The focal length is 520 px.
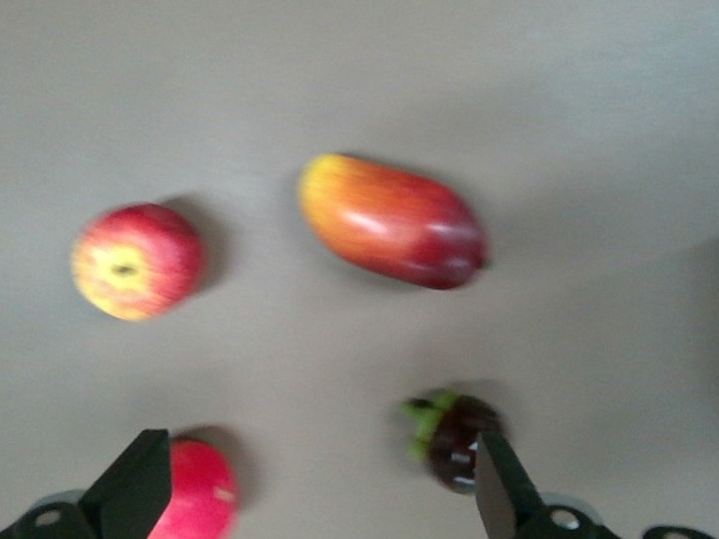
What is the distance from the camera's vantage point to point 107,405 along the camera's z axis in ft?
1.245

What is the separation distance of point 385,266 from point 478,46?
0.155m

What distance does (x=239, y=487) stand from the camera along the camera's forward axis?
1.277 ft

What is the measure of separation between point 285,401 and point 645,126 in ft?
1.011

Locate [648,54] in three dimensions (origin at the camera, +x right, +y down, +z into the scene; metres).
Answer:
(0.185, -0.138, 0.329)

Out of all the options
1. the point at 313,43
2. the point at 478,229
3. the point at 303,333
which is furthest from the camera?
the point at 303,333

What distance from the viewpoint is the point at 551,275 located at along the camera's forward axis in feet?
1.168

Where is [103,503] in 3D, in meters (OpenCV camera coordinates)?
(-0.057, 0.052, 0.114)

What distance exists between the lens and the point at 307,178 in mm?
312

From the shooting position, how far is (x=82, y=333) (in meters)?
0.370

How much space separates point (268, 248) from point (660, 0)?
0.976ft

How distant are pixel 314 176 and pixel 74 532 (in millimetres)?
237

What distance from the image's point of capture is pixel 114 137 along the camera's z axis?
0.345m

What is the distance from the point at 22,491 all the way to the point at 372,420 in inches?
10.78

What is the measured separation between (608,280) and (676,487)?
6.58 inches

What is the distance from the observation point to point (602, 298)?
1.176 ft

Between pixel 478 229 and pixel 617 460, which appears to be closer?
pixel 478 229

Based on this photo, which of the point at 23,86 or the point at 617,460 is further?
the point at 617,460

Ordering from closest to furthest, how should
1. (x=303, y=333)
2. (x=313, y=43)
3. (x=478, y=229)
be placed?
(x=478, y=229) < (x=313, y=43) < (x=303, y=333)

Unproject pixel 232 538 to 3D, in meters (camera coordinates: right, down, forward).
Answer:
(-0.097, 0.206, 0.397)

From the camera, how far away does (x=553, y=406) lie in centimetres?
37.3

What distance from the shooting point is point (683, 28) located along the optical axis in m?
0.326
